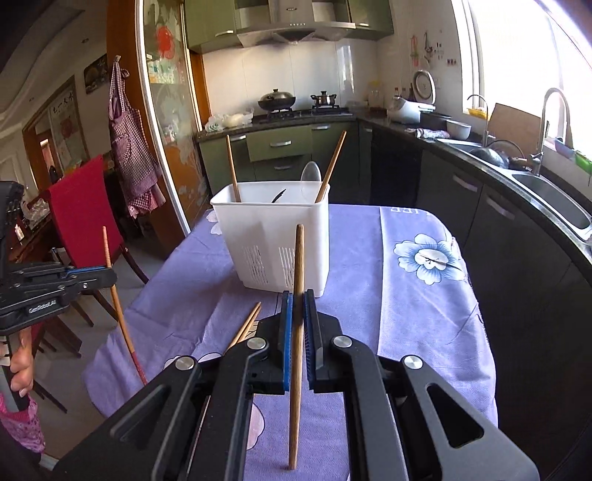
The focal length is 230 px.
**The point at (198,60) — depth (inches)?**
In this image, the depth of the point at (198,60) is roughly 57 inches.

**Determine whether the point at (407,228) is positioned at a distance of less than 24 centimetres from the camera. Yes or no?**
No

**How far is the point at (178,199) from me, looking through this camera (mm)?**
The depth of the point at (178,199) is 1238 millimetres.

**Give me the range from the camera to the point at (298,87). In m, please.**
The point at (298,87) appears at a camera distance of 1.81 metres.

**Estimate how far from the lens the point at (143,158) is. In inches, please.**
In camera coordinates, the point at (143,158) has a depth of 40 inches.

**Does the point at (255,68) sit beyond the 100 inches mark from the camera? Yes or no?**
No

